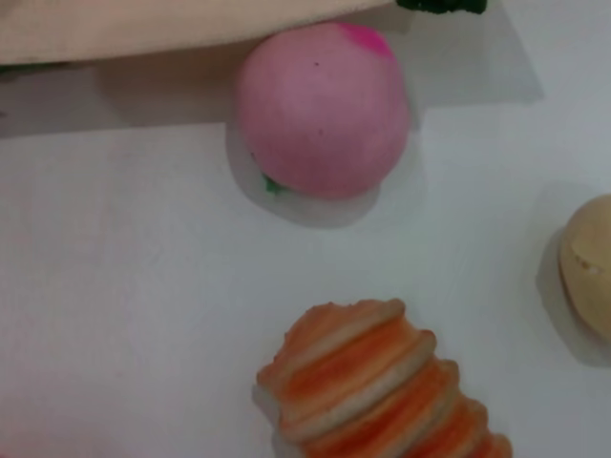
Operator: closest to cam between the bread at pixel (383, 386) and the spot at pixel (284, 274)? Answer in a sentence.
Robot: Looking at the bread at pixel (383, 386) and the spot at pixel (284, 274), the camera sits closer to the bread at pixel (383, 386).
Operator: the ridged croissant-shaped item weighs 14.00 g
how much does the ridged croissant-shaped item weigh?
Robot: it weighs 14.00 g.
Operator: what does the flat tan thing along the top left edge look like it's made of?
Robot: wood or cardboard, maybe
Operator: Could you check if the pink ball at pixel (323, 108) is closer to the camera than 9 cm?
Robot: no
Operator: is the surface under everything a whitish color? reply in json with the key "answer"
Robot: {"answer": "yes"}
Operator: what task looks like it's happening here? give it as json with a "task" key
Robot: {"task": "picking up or sorting toy food on a white surface"}
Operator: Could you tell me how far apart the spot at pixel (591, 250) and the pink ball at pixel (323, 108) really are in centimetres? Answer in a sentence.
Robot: The pink ball at pixel (323, 108) lies at a distance from the spot at pixel (591, 250) of about 11.5 cm.
